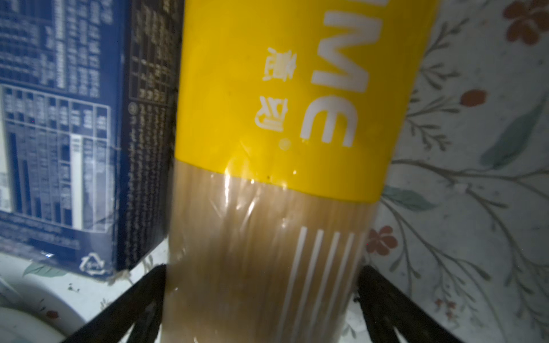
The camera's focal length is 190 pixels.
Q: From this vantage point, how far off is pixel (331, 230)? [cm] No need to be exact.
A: 6 centimetres
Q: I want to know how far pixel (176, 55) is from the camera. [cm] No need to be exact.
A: 8 centimetres
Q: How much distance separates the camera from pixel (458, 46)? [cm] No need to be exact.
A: 7 centimetres
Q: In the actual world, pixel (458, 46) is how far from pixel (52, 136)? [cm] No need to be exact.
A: 15 centimetres
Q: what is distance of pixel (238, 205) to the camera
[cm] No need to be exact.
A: 6 centimetres
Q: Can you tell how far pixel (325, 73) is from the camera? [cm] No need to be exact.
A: 5 centimetres
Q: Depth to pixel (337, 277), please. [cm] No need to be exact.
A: 7 centimetres
